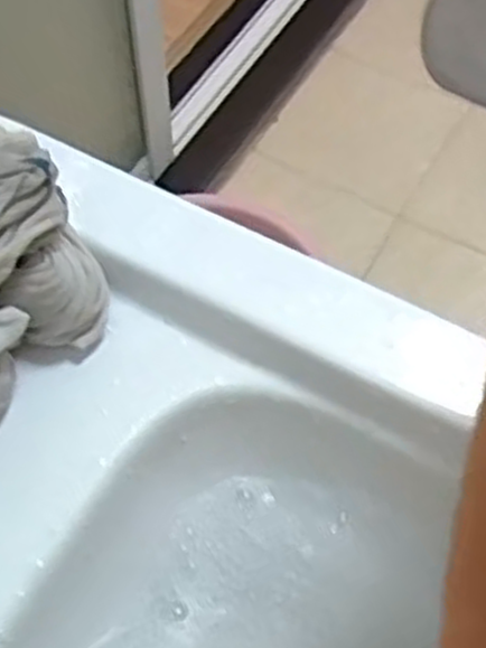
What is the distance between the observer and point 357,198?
1.568 meters

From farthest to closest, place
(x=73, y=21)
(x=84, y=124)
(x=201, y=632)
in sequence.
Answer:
(x=84, y=124) > (x=73, y=21) > (x=201, y=632)

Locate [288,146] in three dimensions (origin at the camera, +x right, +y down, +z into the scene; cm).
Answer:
(8.1, -31.9, 161.9)

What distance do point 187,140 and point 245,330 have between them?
1177mm

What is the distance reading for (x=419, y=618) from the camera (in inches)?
18.29

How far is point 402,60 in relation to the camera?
1760 millimetres

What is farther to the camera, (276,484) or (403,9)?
(403,9)

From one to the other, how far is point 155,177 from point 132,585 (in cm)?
112.5

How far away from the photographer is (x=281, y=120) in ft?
5.382

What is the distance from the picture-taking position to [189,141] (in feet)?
5.274

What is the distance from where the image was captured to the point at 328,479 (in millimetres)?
487

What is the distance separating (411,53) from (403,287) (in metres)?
0.570

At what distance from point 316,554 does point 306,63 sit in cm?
140.3

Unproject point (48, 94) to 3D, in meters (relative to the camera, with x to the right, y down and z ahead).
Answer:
(-0.353, -0.416, 1.626)

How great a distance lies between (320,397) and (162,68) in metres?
1.366

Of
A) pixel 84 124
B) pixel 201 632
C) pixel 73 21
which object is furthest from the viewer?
pixel 84 124

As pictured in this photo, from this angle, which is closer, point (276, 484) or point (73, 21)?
point (276, 484)

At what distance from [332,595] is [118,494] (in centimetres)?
12.2

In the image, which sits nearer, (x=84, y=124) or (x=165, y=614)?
(x=165, y=614)

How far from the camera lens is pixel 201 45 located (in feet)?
5.692

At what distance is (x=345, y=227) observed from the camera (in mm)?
1547

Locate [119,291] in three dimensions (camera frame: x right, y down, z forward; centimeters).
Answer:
(-6.8, -1.8, 49.3)

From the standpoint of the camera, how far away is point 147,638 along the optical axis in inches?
17.87
